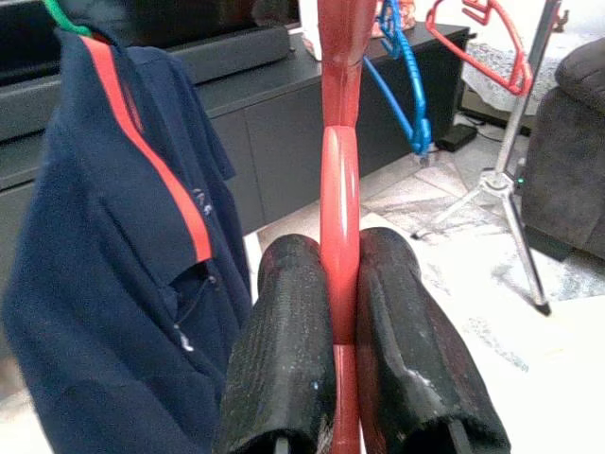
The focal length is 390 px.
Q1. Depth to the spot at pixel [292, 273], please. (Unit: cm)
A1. 7.7 centimeters

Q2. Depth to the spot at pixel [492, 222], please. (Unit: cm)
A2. 129.6 centimeters

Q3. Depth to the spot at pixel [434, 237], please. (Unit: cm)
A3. 126.1 centimeters

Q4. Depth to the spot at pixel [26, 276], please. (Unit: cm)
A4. 22.9 centimeters

